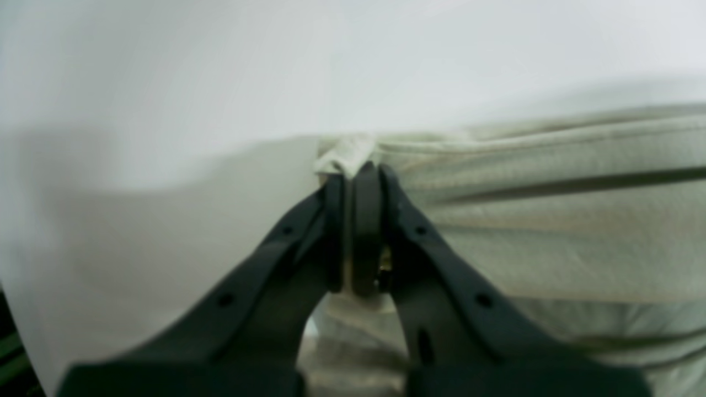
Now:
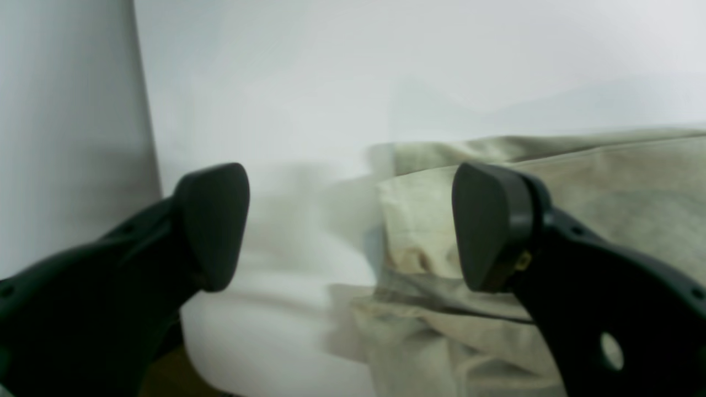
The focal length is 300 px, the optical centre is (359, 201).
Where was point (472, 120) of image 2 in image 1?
[397, 131]
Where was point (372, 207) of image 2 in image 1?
hidden
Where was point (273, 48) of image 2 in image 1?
[111, 22]
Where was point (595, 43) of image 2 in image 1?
[550, 31]
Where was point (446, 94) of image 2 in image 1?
[361, 95]
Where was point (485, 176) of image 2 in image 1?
on the gripper
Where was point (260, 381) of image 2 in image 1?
out of view
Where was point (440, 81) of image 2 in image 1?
[352, 77]
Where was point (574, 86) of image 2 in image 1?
[523, 89]
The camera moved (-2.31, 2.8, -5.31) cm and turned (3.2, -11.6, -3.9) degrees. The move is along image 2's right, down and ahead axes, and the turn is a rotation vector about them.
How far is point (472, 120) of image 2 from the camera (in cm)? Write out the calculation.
Match in image 1: (397, 131)
Lens distortion: small
Corrected for the turn = (397, 131) rotated by (-3.2, 11.6, 3.9) degrees = (465, 150)
Shift in y = 150 - 120 = 30 px
Pixels from centre = 150 - 201 = -51 px
Depth = (focal length * move down - pixels from centre * move ahead) / shift = (300 * 2.8 - (-51) * (-5.31)) / 30 = (840 - 270.81) / 30 = 569.19 / 30 = 19.0 cm
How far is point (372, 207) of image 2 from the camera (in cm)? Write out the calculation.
Match in image 1: hidden, so can't triangulate
Depth ~ 21.9 cm
